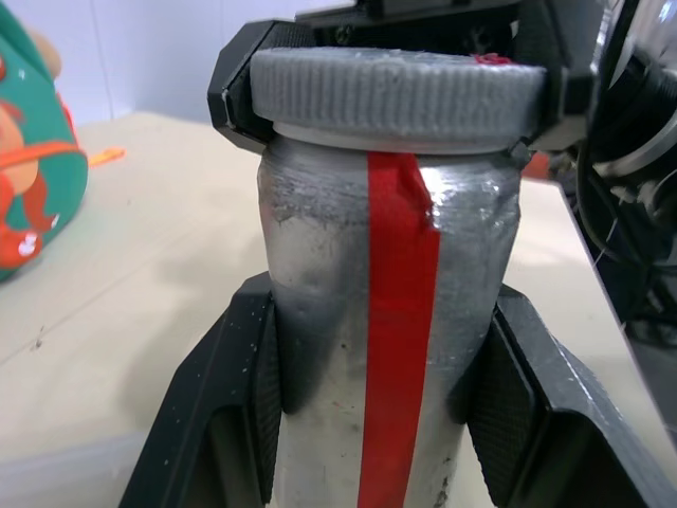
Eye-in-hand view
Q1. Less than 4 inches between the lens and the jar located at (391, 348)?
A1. Yes.

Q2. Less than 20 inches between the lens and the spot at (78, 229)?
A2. Yes.

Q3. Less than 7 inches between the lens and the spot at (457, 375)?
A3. Yes.

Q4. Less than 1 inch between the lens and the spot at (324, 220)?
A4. No.

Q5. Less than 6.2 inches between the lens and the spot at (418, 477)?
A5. Yes.

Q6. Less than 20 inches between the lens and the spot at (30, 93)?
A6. Yes.

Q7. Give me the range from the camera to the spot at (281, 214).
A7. Estimated at 2.6 inches.

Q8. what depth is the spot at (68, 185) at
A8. About 13.5 inches.

